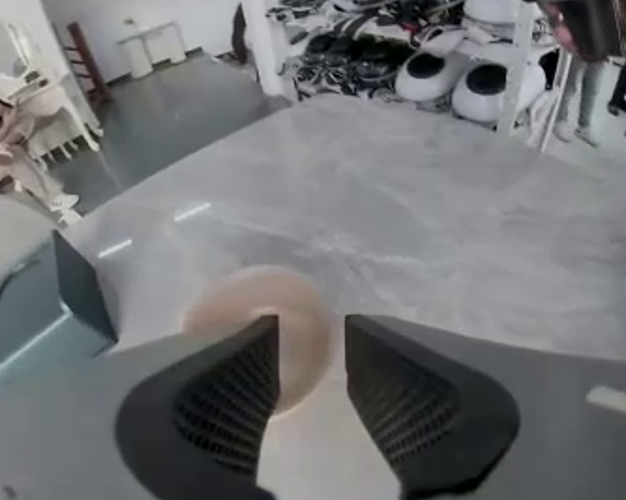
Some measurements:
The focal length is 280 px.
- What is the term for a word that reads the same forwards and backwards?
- A palindrome
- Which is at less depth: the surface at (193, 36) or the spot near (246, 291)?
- The nearer one is the spot near (246, 291).
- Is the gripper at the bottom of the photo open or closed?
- Open
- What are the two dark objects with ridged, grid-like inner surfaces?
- Gripper fingers
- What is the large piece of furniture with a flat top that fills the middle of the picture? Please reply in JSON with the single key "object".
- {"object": "table"}
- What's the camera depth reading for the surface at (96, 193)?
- Maybe 183.7 centimetres.
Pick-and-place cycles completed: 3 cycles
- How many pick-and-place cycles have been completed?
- 3 cycles
